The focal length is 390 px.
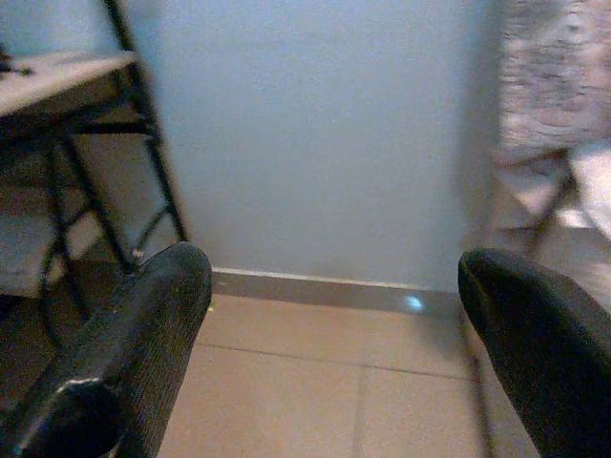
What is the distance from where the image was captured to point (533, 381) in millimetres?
73

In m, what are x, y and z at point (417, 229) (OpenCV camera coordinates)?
(0.250, 0.009, 0.861)

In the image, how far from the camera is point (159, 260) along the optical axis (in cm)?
8.5

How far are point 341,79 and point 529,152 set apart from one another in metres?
0.36

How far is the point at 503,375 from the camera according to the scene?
0.08 m

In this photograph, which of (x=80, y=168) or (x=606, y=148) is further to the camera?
(x=80, y=168)

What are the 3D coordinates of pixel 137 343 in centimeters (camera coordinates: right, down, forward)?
(-2.7, 1.9, 6.1)

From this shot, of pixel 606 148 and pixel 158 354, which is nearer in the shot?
pixel 158 354

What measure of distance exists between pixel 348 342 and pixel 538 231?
0.53 metres

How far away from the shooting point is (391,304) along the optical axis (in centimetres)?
100.0

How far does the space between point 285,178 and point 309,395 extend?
48.5 centimetres

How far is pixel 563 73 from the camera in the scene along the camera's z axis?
1.464 feet

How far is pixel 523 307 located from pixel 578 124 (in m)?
0.50

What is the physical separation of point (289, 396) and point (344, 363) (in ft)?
0.48

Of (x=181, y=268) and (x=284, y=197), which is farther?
(x=284, y=197)

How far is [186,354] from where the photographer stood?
0.08 m

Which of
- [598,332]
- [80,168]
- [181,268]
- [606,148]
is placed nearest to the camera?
[598,332]

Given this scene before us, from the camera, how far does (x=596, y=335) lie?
0.201 ft

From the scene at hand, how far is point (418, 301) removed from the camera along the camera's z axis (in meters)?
0.97

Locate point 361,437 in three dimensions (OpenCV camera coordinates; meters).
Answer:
(0.113, 0.433, 0.781)

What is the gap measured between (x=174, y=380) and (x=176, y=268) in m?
0.02

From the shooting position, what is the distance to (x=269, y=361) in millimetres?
927

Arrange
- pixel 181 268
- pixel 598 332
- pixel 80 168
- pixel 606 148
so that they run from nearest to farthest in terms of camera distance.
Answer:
pixel 598 332
pixel 181 268
pixel 606 148
pixel 80 168
